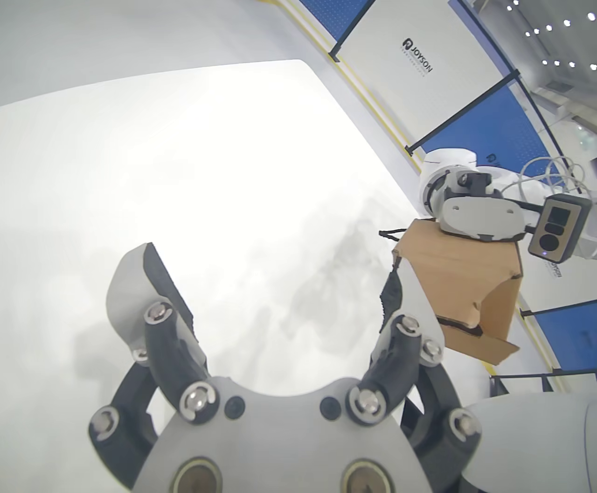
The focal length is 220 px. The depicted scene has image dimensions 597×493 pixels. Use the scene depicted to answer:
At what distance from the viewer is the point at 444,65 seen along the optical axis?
2.065 meters

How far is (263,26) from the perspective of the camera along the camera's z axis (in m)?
1.826

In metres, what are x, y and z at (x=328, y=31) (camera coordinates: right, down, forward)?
(0.470, -2.420, 2.352)

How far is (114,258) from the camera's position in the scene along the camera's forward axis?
18.6 centimetres

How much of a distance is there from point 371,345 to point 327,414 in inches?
12.91

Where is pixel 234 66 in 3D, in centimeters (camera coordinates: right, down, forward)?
(-8.9, -31.4, 37.2)

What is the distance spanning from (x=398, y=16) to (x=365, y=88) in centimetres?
68.6

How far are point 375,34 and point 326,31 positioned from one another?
1.784 ft

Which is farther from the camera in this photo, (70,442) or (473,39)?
(473,39)

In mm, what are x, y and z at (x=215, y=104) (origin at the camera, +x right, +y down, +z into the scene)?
(-102, -209, 317)

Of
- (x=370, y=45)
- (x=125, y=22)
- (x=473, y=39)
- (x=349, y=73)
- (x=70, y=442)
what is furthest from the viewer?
(x=349, y=73)

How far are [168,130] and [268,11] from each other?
2.778 metres

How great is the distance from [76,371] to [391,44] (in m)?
3.248

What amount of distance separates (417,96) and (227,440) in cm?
320.3

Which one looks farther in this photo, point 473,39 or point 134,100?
point 473,39

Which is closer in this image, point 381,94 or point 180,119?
point 180,119

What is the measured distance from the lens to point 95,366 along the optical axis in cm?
15.6

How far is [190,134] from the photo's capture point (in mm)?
274

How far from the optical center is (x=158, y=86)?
269 millimetres

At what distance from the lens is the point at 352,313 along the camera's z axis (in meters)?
0.339

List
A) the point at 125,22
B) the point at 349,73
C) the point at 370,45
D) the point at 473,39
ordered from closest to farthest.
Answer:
the point at 125,22
the point at 473,39
the point at 370,45
the point at 349,73

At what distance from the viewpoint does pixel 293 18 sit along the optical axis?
2.294 metres

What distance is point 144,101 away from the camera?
0.251 meters
